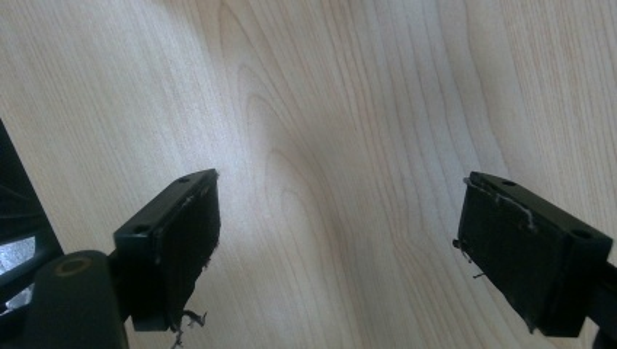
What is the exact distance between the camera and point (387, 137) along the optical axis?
0.163 metres

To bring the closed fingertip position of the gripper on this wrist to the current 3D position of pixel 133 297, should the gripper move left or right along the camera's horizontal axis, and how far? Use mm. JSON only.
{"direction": "left", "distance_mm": 46}

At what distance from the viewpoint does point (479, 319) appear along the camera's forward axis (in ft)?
0.589

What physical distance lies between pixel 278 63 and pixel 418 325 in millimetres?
163

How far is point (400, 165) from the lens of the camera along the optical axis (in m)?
0.165

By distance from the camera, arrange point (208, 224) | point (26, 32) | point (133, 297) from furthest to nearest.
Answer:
point (26, 32) > point (208, 224) > point (133, 297)

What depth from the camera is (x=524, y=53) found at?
156 mm

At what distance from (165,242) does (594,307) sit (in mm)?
91

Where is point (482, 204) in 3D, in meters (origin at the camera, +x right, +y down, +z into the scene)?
(0.051, 0.008, 0.091)

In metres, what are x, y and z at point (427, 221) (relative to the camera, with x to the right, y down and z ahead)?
(0.065, 0.025, 0.170)

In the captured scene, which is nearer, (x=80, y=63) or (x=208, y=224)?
(x=208, y=224)

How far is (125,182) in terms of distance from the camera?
0.540 ft

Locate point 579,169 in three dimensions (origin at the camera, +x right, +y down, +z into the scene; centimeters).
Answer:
(14.4, -0.3, 16.6)

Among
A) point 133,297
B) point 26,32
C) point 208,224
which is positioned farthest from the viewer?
point 26,32

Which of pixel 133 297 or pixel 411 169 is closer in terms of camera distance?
pixel 133 297

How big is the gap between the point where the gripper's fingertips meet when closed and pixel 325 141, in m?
0.056

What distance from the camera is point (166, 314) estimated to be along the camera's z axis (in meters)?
0.069

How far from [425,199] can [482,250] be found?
0.078 metres

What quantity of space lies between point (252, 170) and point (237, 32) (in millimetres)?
69

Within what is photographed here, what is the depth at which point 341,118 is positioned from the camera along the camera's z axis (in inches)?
6.33

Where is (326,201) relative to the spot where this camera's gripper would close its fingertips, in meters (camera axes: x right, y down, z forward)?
(0.001, 0.006, 0.055)

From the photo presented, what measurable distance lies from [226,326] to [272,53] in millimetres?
151

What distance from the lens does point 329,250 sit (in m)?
0.172

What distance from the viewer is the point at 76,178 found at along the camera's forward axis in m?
0.164

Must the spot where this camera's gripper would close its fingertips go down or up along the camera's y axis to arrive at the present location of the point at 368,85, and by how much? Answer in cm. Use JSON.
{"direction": "up", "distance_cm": 5.4}

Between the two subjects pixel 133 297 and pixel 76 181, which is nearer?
pixel 133 297

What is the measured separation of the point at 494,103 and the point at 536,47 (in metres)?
0.033
